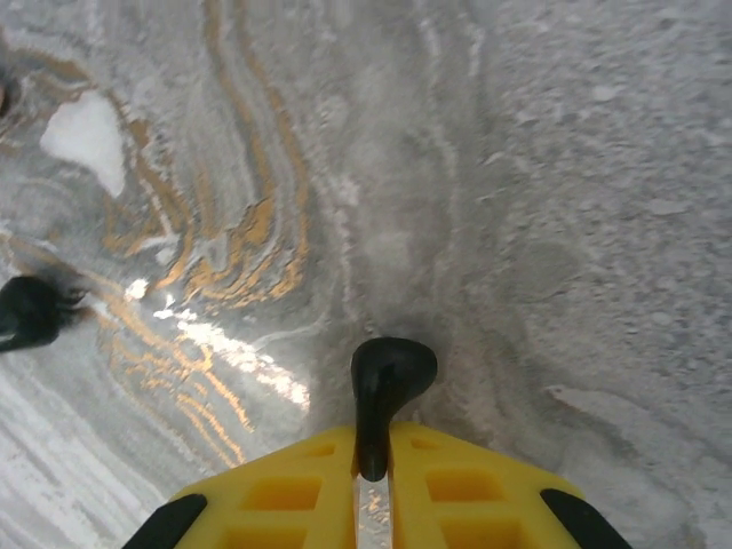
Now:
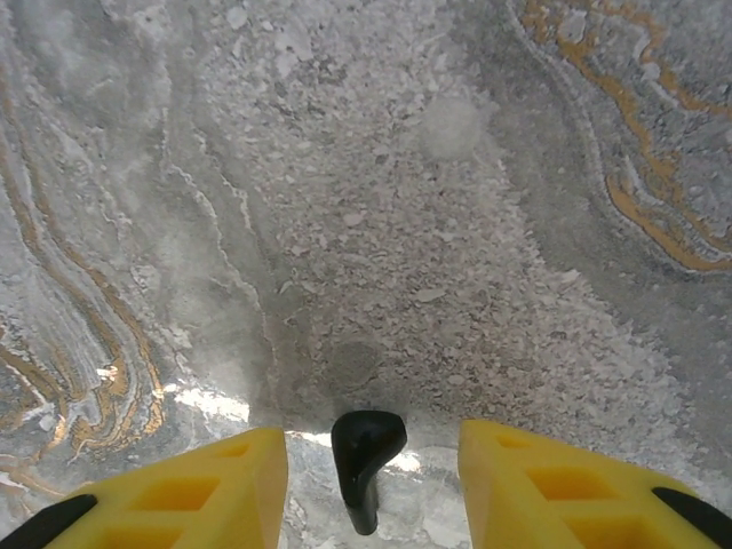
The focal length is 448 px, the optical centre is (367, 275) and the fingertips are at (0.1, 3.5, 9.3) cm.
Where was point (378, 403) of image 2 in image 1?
[557, 324]
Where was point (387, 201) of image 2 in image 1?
[653, 80]
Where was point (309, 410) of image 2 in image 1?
[472, 312]
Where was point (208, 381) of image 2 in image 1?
[364, 251]
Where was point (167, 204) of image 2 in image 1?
[384, 26]
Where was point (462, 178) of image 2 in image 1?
out of view
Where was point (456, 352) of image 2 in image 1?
[674, 286]
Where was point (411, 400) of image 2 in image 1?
[597, 330]
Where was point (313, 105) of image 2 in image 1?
out of view
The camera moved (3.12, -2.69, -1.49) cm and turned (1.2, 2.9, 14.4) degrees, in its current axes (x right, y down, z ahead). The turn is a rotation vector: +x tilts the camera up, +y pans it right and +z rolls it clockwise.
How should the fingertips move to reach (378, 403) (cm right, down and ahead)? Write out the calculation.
In image 1: (557, 324)
Lens distortion: small
With the camera's turn undone = (557, 324) rotated by (-1.2, -2.9, -14.4) degrees = (538, 287)
Parallax in x = 538 - 378 = 160 px
Pixels from centre = 538 - 367 = 171 px
Depth = (focal length · move right - pixels from centre · move ahead) / parallax = (448 · 3.12 - 171 · (-1.49)) / 160 = (1397.76 - (-254.79)) / 160 = 1652.55 / 160 = 10.3 cm
Right of the camera = (x - centre x) · depth / focal length = (378 - 367) · 10.3 / 448 = 0.3 cm
Down from the camera = (y - centre y) · depth / focal length = (403 - 275) · 10.3 / 448 = 2.9 cm
From the fingertips = (right, down, depth) - fingertips = (0.3, 2.9, 10.3) - (0.1, 3.5, 9.3) = (0.2, -0.6, 1.0) cm
Is that point where the fingertips would close? maybe
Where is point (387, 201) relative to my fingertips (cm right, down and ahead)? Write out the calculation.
In image 1: (653, 80)
Lens distortion: small
With the camera's turn undone = (653, 80) rotated by (-1.2, -2.9, -14.4) degrees = (566, 37)
Parallax in x = 566 - 387 = 179 px
Pixels from centre = 566 - 367 = 199 px
Depth = (focal length · move right - pixels from centre · move ahead) / parallax = (448 · 3.12 - 199 · (-1.49)) / 179 = (1397.76 - (-296.51)) / 179 = 1694.27 / 179 = 9.5 cm
Right of the camera = (x - centre x) · depth / focal length = (387 - 367) · 9.5 / 448 = 0.4 cm
Down from the camera = (y - centre y) · depth / focal length = (201 - 275) · 9.5 / 448 = -1.6 cm
From the fingertips = (right, down, depth) - fingertips = (0.4, -1.6, 9.5) - (0.1, 3.5, 9.3) = (0.3, -5.1, 0.2) cm
Is that point where the fingertips would close? no
